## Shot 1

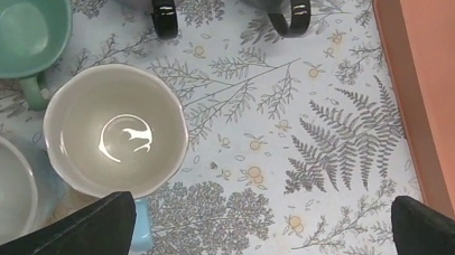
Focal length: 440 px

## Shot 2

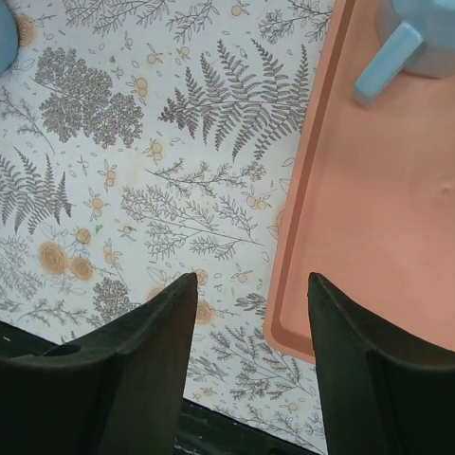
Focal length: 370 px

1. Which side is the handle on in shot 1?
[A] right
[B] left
[A] right
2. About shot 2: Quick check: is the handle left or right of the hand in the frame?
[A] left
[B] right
[B] right
